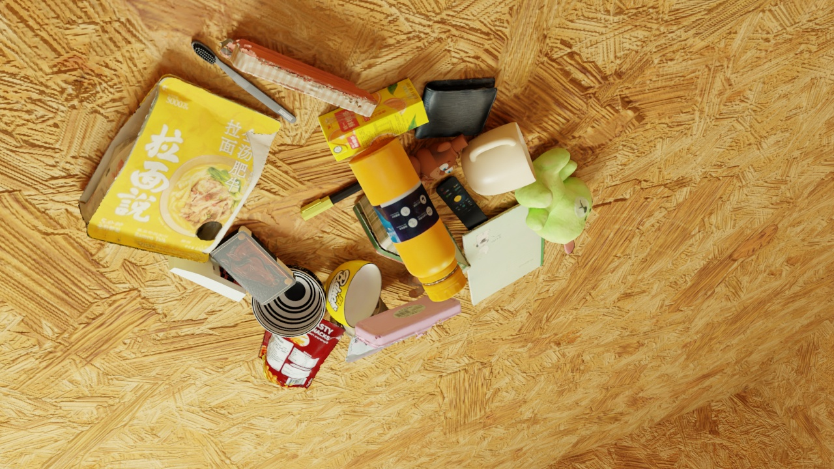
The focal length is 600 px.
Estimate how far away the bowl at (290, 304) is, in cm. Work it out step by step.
Edges: (263, 327), (321, 282)
Real size across the line of sight ≈ 12.2 cm
Size in the image = √((321 - 263)² + (327 - 282)²) = 73 px
Distance = focal length × real size / size in the image = 600 × 12.2 / 73 = 100.3 cm
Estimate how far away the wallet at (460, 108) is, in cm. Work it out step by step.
Edges: (422, 97), (495, 97)
Real size across the line of sight ≈ 10.5 cm
Size in the image = 495 - 422 = 73 px
Distance = focal length × real size / size in the image = 600 × 10.5 / 73 = 86.3 cm
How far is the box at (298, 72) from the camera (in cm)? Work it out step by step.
Edges: (221, 46), (375, 108)
Real size across the line of sight ≈ 19.4 cm
Size in the image = √((375 - 221)² + (108 - 46)²) = 166 px
Distance = focal length × real size / size in the image = 600 × 19.4 / 166 = 70.1 cm
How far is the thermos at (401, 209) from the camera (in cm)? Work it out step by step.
Edges: (372, 148), (452, 297)
Real size across the line of sight ≈ 23.8 cm
Size in the image = √((452 - 372)² + (297 - 148)²) = 169 px
Distance = focal length × real size / size in the image = 600 × 23.8 / 169 = 84.5 cm
